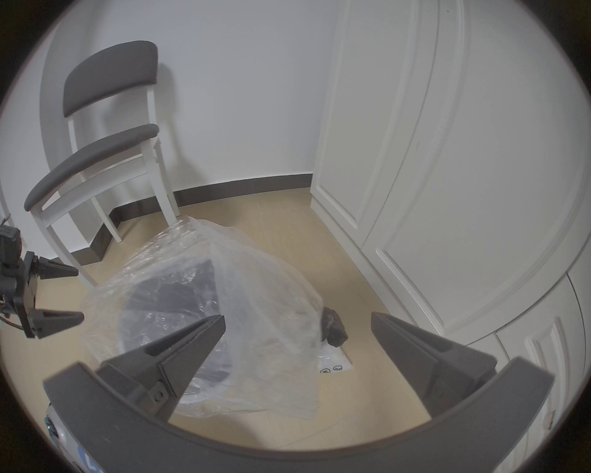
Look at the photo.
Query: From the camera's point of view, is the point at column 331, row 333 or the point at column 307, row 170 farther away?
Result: The point at column 307, row 170
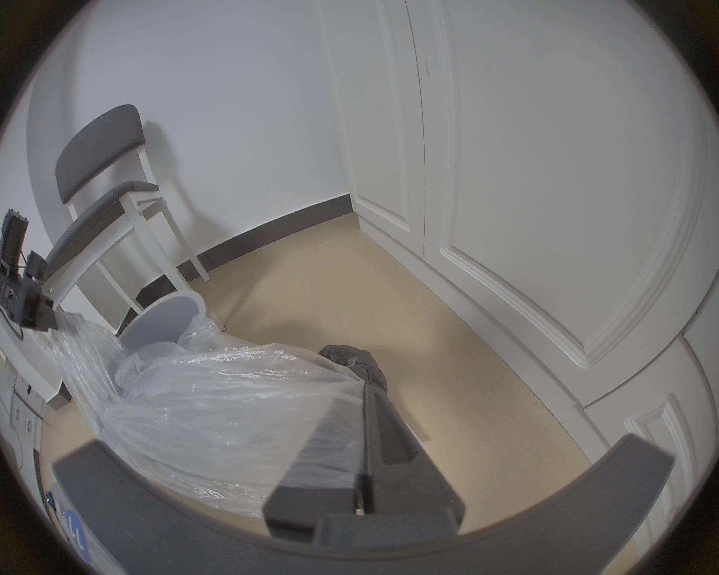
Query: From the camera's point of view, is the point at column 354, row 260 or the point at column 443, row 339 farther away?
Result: The point at column 354, row 260
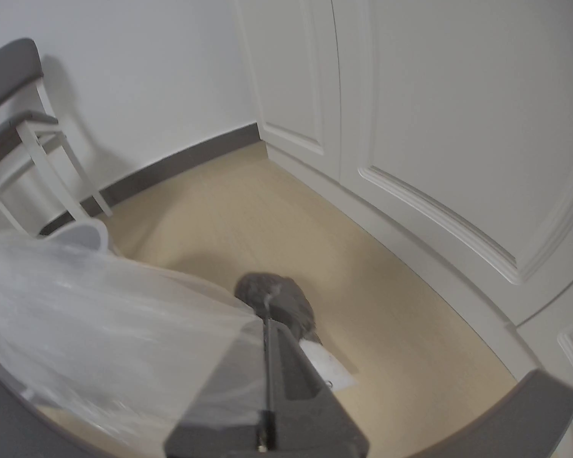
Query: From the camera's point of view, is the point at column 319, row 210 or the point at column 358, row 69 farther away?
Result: The point at column 319, row 210
